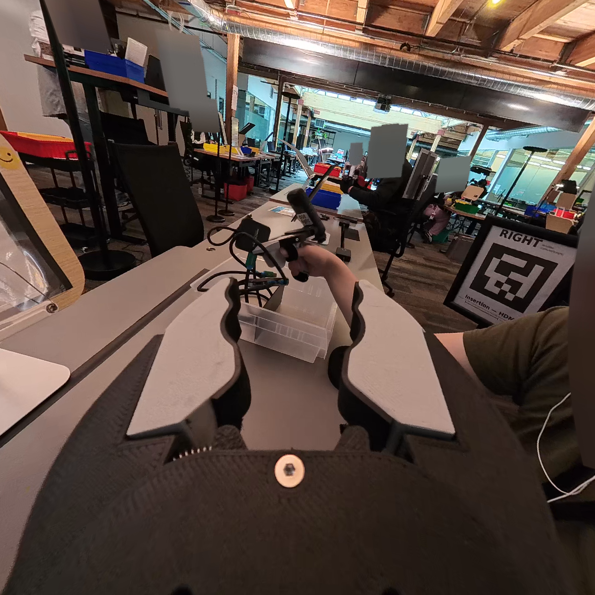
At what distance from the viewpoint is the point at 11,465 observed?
0.283 metres

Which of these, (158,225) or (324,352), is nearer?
(324,352)

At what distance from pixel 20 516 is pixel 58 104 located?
335.9cm

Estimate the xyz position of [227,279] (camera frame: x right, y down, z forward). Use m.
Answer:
(-0.034, -0.009, 0.123)

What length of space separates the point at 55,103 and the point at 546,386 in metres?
3.658

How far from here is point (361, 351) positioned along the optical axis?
8.2 cm

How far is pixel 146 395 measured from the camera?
0.225ft

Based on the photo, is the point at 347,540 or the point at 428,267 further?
the point at 428,267

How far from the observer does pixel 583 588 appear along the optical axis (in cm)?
25.6

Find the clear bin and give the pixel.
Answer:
(289, 322)

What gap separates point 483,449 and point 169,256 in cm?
87.6

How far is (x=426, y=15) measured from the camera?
4228mm

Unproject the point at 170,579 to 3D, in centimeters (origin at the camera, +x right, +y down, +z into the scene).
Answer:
(-1.9, 4.3, 3.8)

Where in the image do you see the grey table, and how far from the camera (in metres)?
[129,306], 0.553 metres

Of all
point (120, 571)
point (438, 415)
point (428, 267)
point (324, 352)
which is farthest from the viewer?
point (428, 267)

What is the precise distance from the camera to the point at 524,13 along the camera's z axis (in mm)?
3688

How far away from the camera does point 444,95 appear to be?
15.724 feet

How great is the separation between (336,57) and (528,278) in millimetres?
6355

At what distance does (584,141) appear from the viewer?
4484 millimetres
